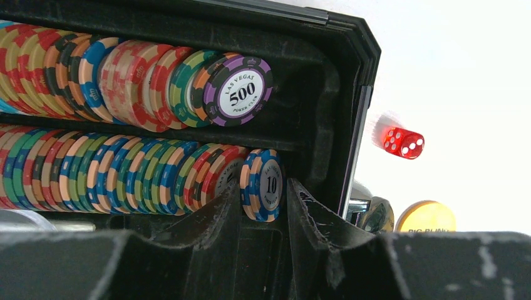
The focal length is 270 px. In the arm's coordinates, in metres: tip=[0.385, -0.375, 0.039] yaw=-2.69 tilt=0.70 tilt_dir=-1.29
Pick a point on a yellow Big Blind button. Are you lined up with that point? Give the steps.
Yellow Big Blind button: at (428, 217)
Going straight down, the gripper lands at: (264, 182)
Gap right in the picture ~ 0.127 m
Gap up in the picture ~ -0.041 m
Picture right, in the arm's axes = (cos(yaw), sin(yaw)) = (cos(-2.69), sin(-2.69)) = (-0.900, -0.436)
Picture up, in the arm's axes = (-sin(yaw), cos(yaw)) = (0.436, -0.900)
Move = gap right * picture right + gap up * picture up = 0.127 * (-0.900, -0.436) + (-0.041) * (0.436, -0.900) = (-0.132, -0.018) m
Target = tip + move = (0.385, -0.375) + (-0.132, -0.018) = (0.253, -0.393) m
Length of the move = sqrt((-0.132)**2 + (-0.018)**2) = 0.133 m
Lined up (within 0.02 m)? 0.133 >= 0.02, so no
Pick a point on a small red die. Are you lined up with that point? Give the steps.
Small red die: at (402, 140)
Going straight down, the gripper lands at: (264, 182)
Gap right in the picture ~ 0.089 m
Gap up in the picture ~ 0.020 m
Picture right, in the arm's axes = (cos(yaw), sin(yaw)) = (cos(-2.69), sin(-2.69)) = (-0.900, -0.436)
Picture up, in the arm's axes = (-sin(yaw), cos(yaw)) = (0.436, -0.900)
Move = gap right * picture right + gap up * picture up = 0.089 * (-0.900, -0.436) + 0.020 * (0.436, -0.900) = (-0.071, -0.057) m
Target = tip + move = (0.385, -0.375) + (-0.071, -0.057) = (0.314, -0.432) m
Length of the move = sqrt((-0.071)**2 + (-0.057)**2) = 0.091 m
Lined up (within 0.02 m)? 0.091 >= 0.02, so no
